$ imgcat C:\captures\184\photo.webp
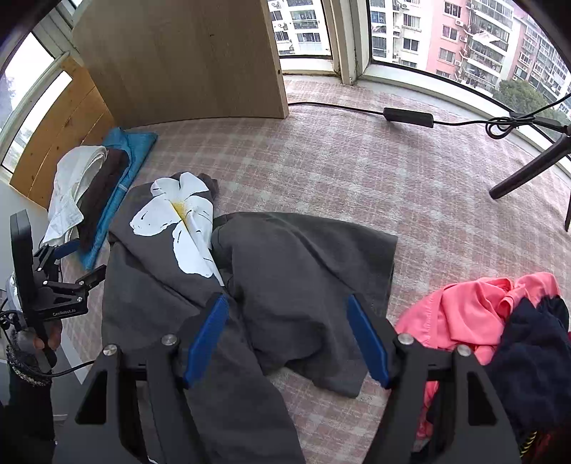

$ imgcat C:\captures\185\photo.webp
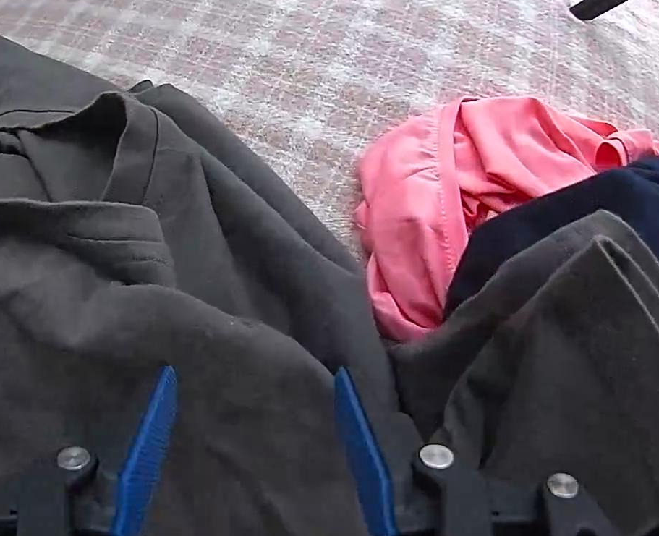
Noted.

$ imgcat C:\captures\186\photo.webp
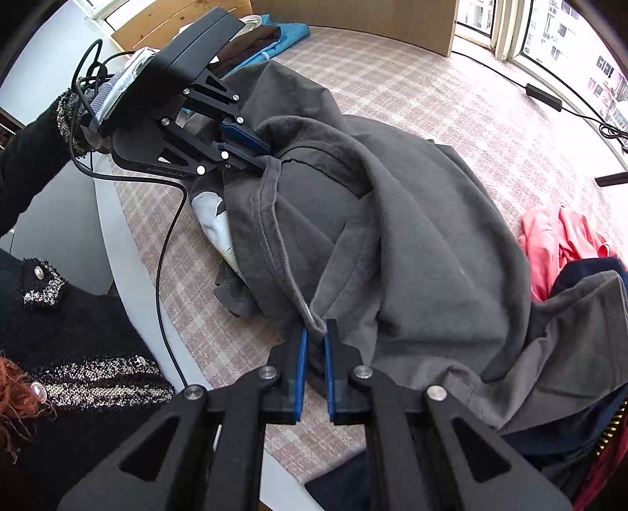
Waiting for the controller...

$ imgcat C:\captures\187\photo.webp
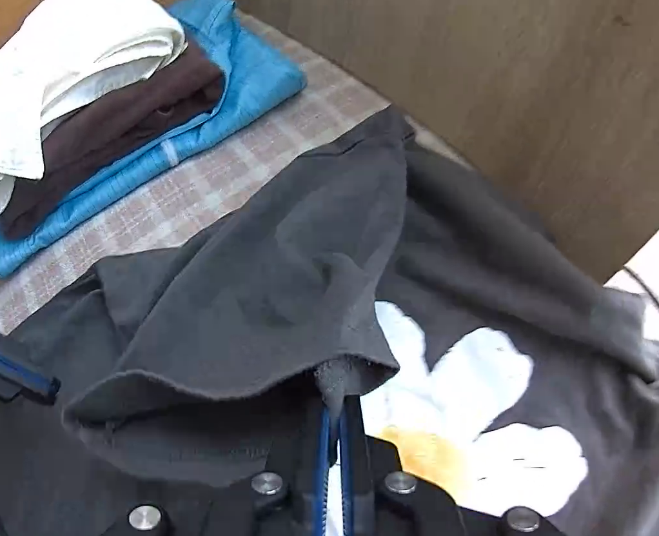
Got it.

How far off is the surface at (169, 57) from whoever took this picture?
approx. 27.9 centimetres
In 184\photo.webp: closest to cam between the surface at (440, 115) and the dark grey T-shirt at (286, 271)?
the dark grey T-shirt at (286, 271)
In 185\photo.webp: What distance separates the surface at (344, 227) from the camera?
approx. 21.8 centimetres
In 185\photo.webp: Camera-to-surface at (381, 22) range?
approx. 24.8 centimetres
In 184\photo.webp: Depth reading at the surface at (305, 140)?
approx. 25.5 centimetres
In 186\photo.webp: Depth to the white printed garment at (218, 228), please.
approx. 18.4 centimetres
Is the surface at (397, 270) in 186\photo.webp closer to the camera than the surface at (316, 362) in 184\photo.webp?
yes
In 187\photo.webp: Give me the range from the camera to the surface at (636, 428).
approx. 20.1 centimetres
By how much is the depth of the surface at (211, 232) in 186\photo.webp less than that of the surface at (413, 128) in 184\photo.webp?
4.0 centimetres
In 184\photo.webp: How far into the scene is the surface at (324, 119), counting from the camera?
approx. 26.2 centimetres
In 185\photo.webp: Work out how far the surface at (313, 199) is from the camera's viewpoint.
approx. 22.2 centimetres
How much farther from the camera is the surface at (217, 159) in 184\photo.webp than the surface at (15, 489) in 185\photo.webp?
21.9 centimetres
